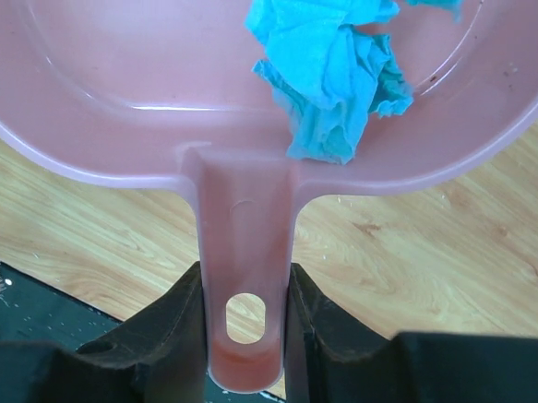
To approach the pink dustpan from the side facing the dustpan handle, do I come in from the left or right, in the camera view?
right
If motion from the dustpan handle's position to the pink dustpan's position continued one more equal step, would it end up to the right or left of the pink dustpan?
left
